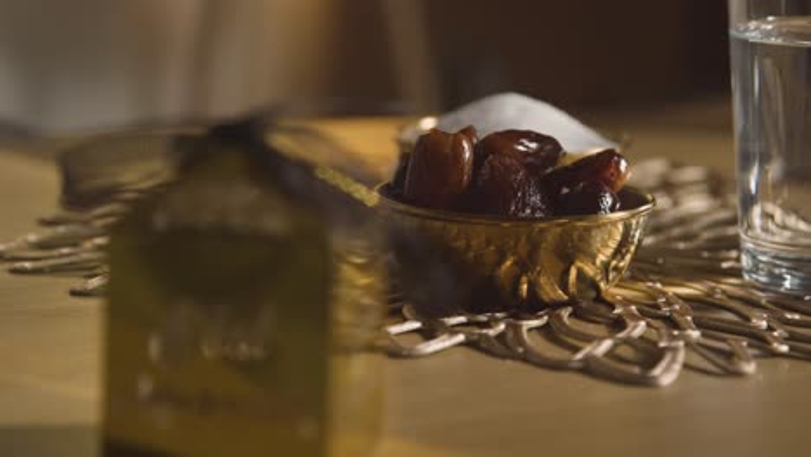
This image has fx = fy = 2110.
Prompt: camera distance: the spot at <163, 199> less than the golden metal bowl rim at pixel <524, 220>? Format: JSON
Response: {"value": true}

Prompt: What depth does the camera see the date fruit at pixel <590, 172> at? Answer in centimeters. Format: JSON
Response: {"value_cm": 92.0}

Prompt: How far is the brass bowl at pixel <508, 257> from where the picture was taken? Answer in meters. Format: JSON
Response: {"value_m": 0.904}

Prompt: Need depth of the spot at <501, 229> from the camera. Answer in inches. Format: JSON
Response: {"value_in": 35.3}

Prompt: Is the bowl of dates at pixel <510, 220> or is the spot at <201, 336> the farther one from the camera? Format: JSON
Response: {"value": "bowl of dates at pixel <510, 220>"}

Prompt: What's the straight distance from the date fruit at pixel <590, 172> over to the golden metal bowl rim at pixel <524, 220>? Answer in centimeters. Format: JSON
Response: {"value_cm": 4.4}

